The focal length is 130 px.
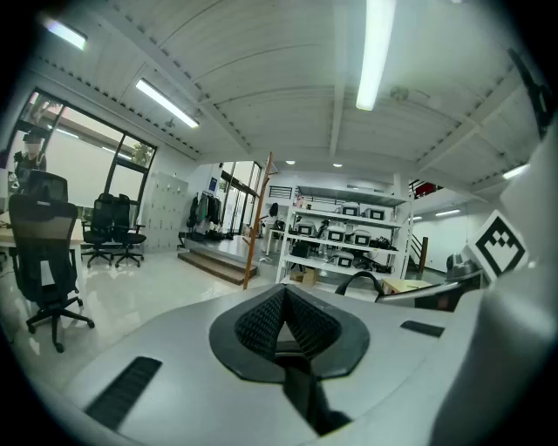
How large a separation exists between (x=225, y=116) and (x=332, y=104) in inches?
71.17

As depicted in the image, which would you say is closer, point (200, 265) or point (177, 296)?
point (177, 296)

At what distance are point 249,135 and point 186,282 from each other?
3.01m

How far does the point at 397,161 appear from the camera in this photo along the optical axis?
2.06 meters

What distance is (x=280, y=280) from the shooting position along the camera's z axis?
223.5 centimetres

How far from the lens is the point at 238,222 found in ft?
21.15

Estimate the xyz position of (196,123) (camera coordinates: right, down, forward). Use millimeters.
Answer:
(-1356, -1593, 1618)

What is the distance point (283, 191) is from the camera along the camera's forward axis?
8327mm

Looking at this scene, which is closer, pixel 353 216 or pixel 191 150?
pixel 353 216

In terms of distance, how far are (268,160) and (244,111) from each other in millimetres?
1597

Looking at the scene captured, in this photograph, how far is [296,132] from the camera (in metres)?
2.19

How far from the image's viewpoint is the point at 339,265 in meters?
1.94

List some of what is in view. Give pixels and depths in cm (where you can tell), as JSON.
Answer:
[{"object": "rack", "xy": [259, 219], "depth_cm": 102.0}, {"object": "dark strap", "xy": [305, 393]}]

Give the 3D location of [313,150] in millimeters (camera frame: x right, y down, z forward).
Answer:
(699, -1522, 2561)

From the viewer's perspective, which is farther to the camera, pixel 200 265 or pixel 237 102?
pixel 200 265

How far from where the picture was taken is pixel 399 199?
1670 mm

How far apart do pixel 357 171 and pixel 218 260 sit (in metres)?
6.62

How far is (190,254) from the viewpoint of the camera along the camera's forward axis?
2.73 meters
